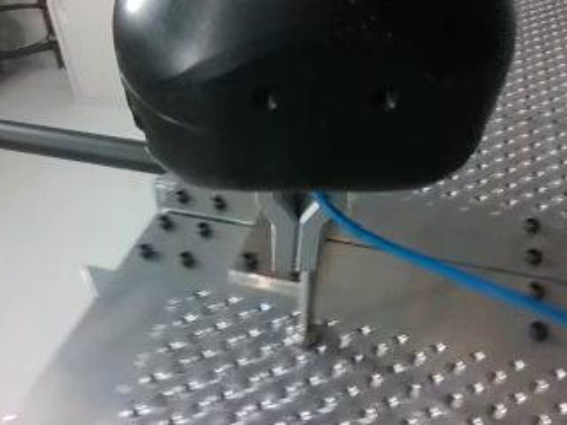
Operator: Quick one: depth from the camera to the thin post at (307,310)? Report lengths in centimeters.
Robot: approx. 29.0 centimeters
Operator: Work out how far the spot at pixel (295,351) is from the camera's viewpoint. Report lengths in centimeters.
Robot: approx. 29.9 centimeters
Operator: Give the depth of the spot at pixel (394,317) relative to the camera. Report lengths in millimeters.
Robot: approx. 317 millimeters
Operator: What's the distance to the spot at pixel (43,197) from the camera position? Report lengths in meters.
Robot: approx. 1.481 meters
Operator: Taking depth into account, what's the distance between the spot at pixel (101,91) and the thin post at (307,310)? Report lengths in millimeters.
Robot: approx. 1711 millimeters
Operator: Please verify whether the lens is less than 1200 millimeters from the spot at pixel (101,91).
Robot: no
